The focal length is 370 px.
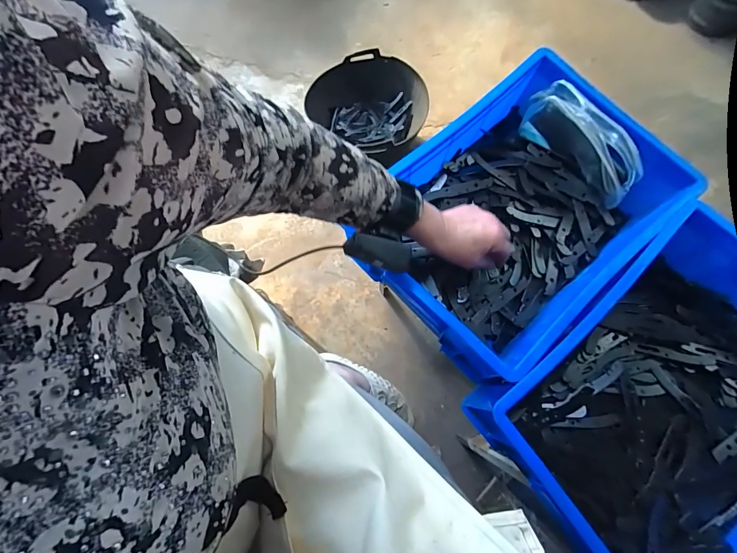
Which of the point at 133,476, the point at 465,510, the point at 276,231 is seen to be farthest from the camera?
the point at 276,231

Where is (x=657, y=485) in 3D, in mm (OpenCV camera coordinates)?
(346, 251, 441)

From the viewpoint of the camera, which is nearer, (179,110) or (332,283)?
(179,110)

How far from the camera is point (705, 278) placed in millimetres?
520

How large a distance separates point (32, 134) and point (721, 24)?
220.6 centimetres

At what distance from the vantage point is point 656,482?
443mm

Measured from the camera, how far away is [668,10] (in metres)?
1.552

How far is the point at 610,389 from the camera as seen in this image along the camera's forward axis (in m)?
0.482

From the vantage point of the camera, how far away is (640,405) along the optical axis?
18.56 inches

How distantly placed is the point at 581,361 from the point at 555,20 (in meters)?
1.816

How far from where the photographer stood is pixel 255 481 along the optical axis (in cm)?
31.7

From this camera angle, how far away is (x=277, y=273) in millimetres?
1307

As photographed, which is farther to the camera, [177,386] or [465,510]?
[465,510]

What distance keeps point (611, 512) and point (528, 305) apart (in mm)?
265

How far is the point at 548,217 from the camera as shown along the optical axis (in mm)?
563

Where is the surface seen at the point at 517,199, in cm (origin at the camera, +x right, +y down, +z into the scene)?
(22.7, -11.8, 56.2)

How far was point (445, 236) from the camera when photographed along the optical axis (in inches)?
16.72

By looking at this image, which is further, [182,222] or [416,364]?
[416,364]

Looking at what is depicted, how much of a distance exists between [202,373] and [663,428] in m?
0.556

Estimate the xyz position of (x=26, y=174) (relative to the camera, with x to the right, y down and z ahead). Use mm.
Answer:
(-80, -24, 87)

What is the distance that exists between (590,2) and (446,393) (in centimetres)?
181.5

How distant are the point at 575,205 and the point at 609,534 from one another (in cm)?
43.0

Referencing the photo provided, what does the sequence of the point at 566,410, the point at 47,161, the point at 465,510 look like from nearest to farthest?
the point at 47,161 → the point at 465,510 → the point at 566,410
